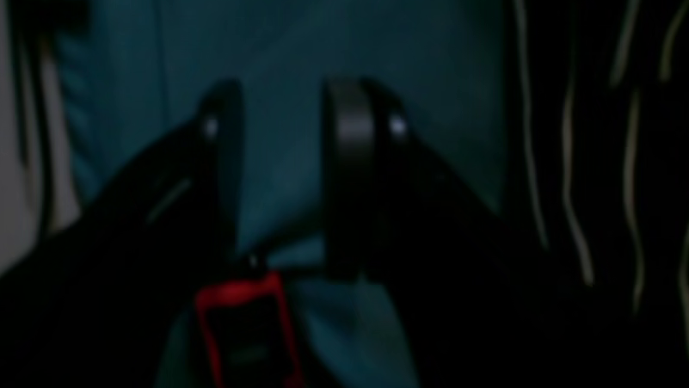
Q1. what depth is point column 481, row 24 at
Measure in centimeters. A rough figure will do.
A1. 15 centimeters

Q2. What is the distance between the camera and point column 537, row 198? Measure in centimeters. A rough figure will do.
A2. 17 centimeters

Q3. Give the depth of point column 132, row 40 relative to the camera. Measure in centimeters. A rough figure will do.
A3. 13 centimeters

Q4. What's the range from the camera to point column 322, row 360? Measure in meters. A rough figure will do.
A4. 0.16 meters

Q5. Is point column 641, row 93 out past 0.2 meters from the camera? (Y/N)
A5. N

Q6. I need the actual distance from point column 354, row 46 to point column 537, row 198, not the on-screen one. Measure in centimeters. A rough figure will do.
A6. 8 centimeters

